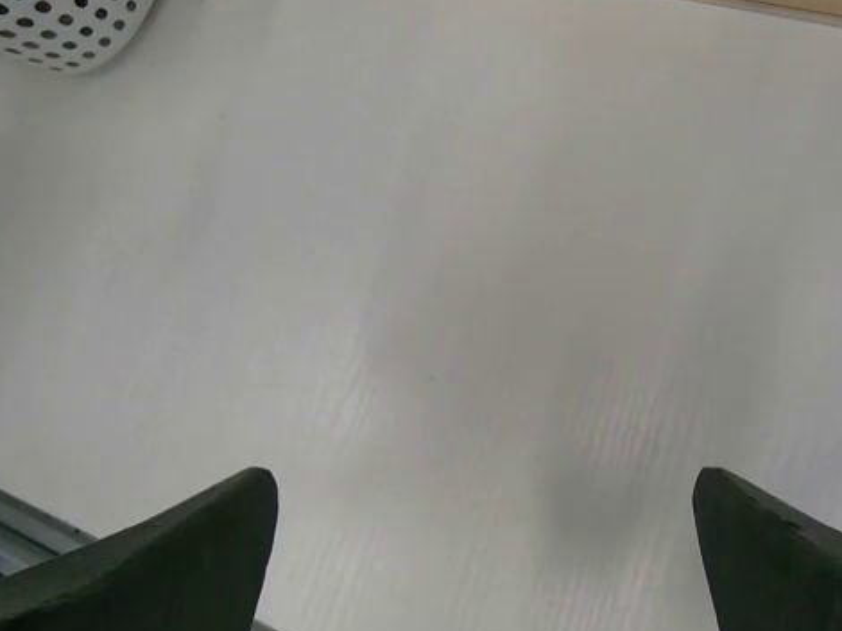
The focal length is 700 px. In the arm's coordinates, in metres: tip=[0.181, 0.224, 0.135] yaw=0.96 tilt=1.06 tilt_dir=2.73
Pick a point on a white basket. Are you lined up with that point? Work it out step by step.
White basket: pixel (54, 11)
Going straight down, the gripper lands at: (598, 490)
Gap right in the picture: about -0.234 m
Gap up in the picture: about 0.214 m
Picture right, in the arm's axes = (cos(yaw), sin(yaw)) = (cos(0.96), sin(0.96)) = (0.574, 0.819)
Picture up, in the arm's axes = (-sin(yaw), cos(yaw)) = (-0.819, 0.574)
Move = gap right * picture right + gap up * picture up = -0.234 * (0.574, 0.819) + 0.214 * (-0.819, 0.574) = (-0.310, -0.069) m
Goal = tip + move = (0.181, 0.224) + (-0.310, -0.069) = (-0.129, 0.155) m
Length of the move = sqrt((-0.310)^2 + (-0.069)^2) = 0.318 m
Lined up (within 0.02 m)? 0.318 >= 0.02, so no
